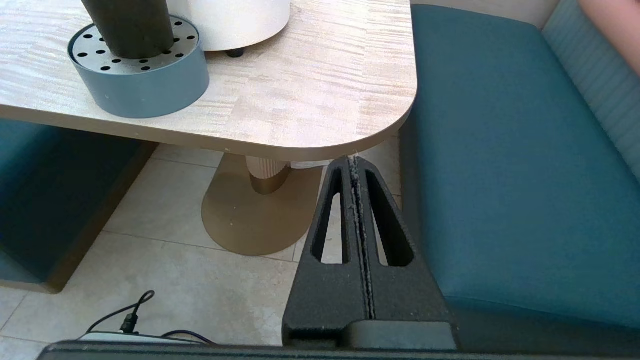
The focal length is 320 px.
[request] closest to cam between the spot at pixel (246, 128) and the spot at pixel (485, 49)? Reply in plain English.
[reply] Looks like the spot at pixel (246, 128).
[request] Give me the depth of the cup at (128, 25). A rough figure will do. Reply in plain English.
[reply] It's about 27 cm away.
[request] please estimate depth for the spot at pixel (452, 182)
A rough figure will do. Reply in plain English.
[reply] Its depth is about 64 cm.
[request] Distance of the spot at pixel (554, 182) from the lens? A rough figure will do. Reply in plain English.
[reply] 65 cm from the camera.
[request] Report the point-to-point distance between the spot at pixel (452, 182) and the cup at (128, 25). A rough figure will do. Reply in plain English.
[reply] Just about 58 cm.
